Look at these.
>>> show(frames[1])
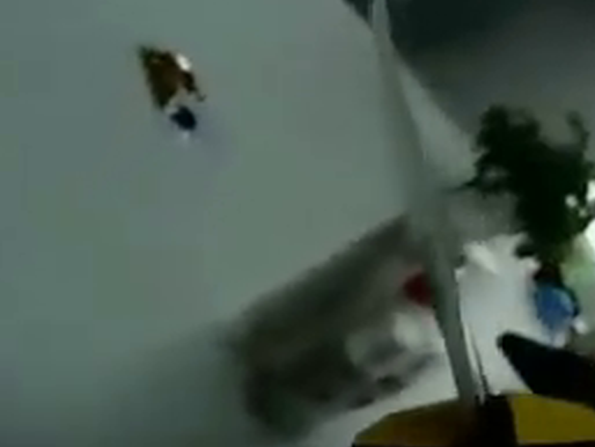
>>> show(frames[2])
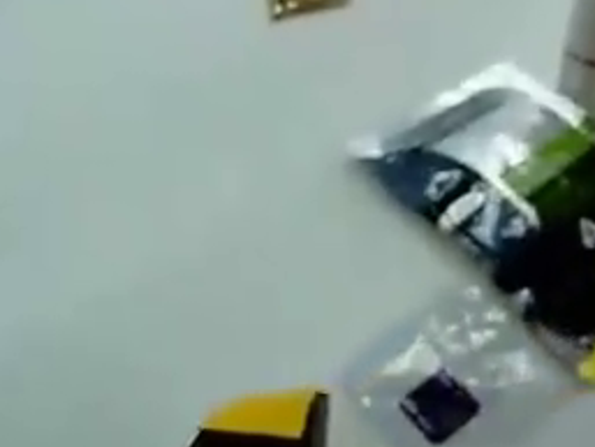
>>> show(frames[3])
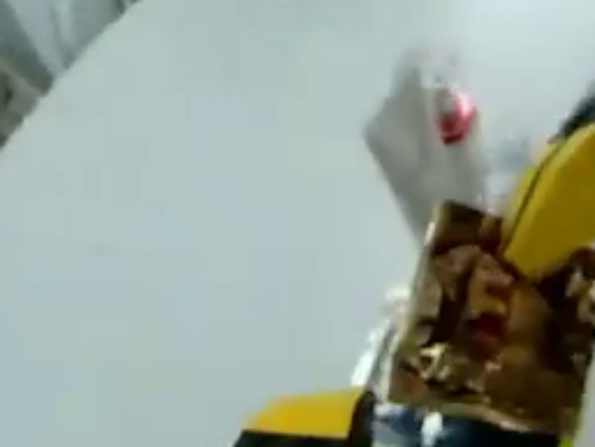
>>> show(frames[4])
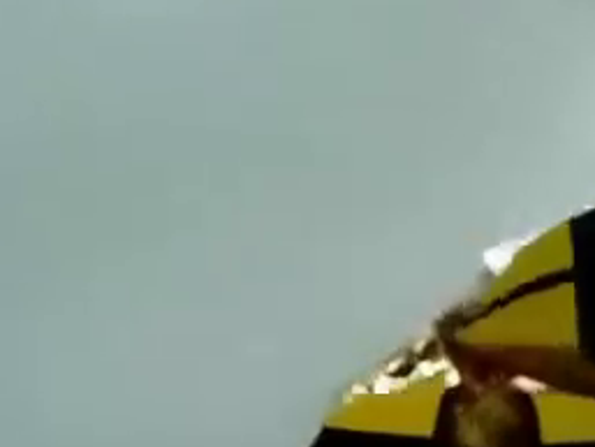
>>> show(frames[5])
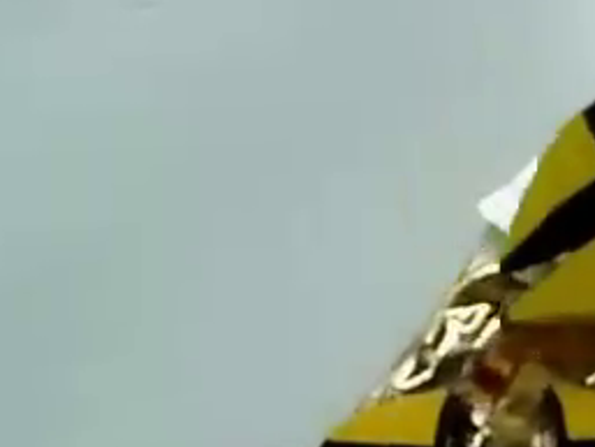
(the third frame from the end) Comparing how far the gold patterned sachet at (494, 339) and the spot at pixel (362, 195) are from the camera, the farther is the spot at pixel (362, 195).
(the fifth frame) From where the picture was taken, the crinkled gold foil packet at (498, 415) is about 0.112 m away.
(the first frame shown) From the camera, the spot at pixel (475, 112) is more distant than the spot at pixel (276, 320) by 2.557 m.
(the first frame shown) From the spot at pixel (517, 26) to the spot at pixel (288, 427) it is 3.219 m.
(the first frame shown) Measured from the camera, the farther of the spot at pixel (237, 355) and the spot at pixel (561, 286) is the spot at pixel (561, 286).
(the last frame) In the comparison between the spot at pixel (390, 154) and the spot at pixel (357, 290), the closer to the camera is the spot at pixel (357, 290).
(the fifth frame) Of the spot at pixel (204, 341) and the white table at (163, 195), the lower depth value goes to the spot at pixel (204, 341).
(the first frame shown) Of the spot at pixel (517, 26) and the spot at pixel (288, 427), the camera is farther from the spot at pixel (517, 26).
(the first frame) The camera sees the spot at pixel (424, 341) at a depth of 0.269 m.
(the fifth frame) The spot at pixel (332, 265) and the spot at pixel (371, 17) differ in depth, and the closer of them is the spot at pixel (332, 265).
